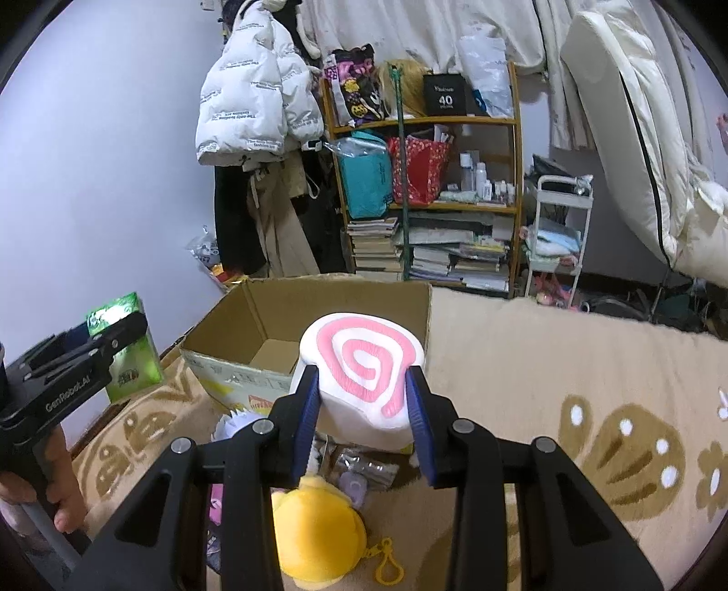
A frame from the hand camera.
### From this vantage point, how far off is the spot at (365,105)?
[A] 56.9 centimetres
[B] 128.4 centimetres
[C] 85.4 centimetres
[C] 85.4 centimetres

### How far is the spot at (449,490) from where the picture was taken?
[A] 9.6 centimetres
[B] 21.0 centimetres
[B] 21.0 centimetres

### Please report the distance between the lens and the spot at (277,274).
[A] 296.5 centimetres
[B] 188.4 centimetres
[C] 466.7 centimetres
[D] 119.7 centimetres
[D] 119.7 centimetres

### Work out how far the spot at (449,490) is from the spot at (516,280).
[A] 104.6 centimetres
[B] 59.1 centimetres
[A] 104.6 centimetres

